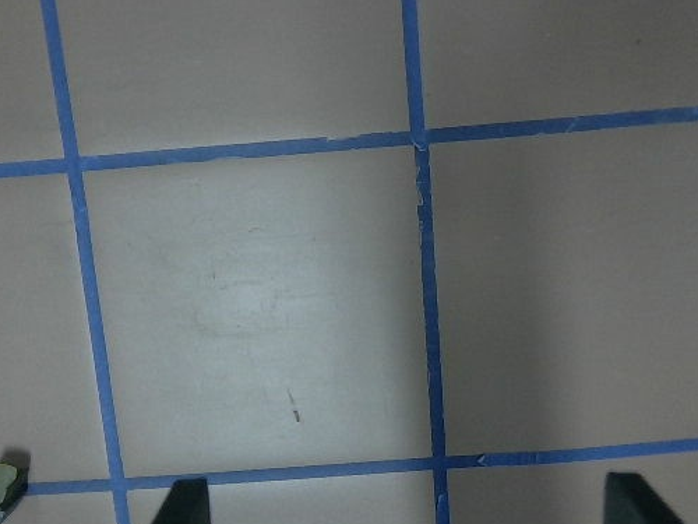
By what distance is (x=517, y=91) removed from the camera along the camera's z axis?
1.427ft

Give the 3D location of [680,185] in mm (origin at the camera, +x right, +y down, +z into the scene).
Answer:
(228, -53, 444)

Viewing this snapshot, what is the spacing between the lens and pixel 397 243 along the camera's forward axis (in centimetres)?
45.4

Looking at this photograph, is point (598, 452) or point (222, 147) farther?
point (598, 452)

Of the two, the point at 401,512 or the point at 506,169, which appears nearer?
the point at 506,169

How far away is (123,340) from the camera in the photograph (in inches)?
18.50

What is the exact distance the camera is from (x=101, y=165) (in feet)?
1.471

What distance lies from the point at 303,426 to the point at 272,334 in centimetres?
7.4

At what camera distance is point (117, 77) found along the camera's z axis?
437mm

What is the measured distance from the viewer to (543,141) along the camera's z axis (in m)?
0.440

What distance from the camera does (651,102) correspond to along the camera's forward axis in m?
0.434

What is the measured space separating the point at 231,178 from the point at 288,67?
84mm

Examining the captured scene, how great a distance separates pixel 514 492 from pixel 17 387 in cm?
37.6

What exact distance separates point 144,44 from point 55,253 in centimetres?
15.9

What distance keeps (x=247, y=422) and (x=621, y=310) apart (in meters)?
0.282

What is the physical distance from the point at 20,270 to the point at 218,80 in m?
0.196

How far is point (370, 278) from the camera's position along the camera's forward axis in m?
0.459

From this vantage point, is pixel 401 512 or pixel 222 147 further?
pixel 401 512

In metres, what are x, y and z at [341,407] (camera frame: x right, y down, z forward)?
(-0.006, 0.107, 0.476)

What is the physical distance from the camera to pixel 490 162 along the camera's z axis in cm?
44.4

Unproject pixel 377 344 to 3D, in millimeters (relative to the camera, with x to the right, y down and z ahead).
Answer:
(21, 59, 467)
